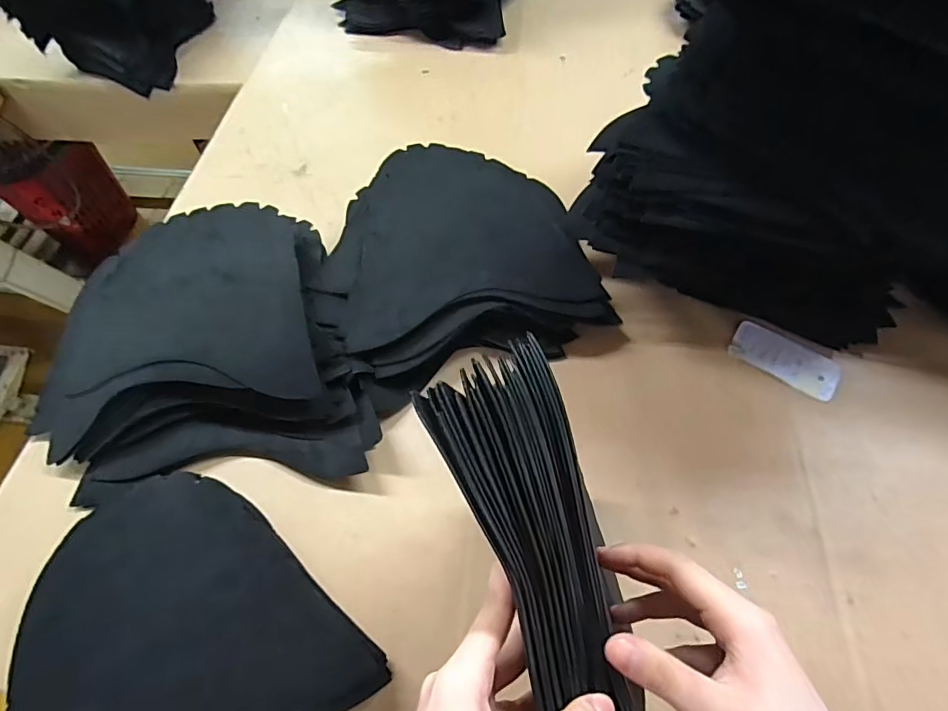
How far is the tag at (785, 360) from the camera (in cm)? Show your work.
Edge pixels: (735, 331), (838, 386)
Physical size ≈ 12.1 cm
Size in pixels = √((838 − 735)² + (386 − 331)²) = 117 px
Focal length ≈ 500 px
Depth = focal length × physical size ÷ size in pixels = 500 × 12.1 ÷ 117 = 51.7 cm
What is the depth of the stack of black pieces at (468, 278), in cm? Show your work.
Edge pixels: (322, 326), (563, 203)
Physical size ≈ 30.2 cm
Size in pixels = √((563 − 322)² + (326 − 203)²) = 271 px
Depth = focal length × physical size ÷ size in pixels = 500 × 30.2 ÷ 271 = 55.7 cm
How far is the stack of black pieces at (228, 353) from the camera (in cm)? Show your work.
Edge pixels: (30, 424), (379, 424)
Physical size ≈ 35.4 cm
Size in pixels = 379 − 30 = 349 px
Depth = focal length × physical size ÷ size in pixels = 500 × 35.4 ÷ 349 = 50.7 cm
